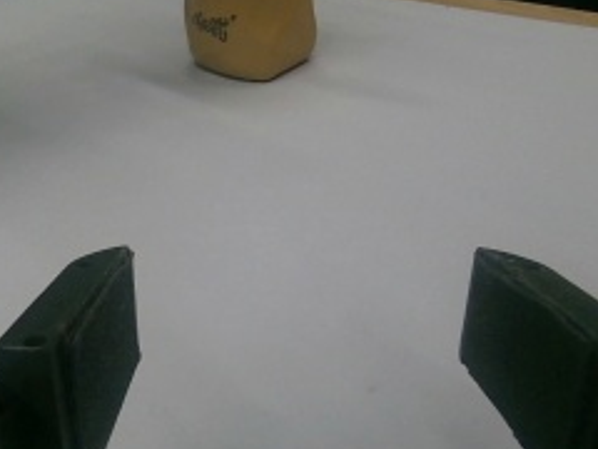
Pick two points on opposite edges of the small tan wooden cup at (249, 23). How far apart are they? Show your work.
Physical size ≈ 8.0 cm
Edge pixels: (185, 23), (315, 23)
Size in the image = 315 − 185 = 130 px
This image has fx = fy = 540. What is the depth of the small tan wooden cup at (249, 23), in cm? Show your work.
Distance = focal length × physical size / size in the image = 540 × 8.0 / 130 = 33.2 cm
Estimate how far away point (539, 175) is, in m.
0.233
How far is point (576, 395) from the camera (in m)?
0.074
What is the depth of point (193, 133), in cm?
29.1
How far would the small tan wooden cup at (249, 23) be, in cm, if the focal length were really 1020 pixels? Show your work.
Distance = focal length × physical size / size in the image = 1020 × 8.0 / 130 = 62.8 cm
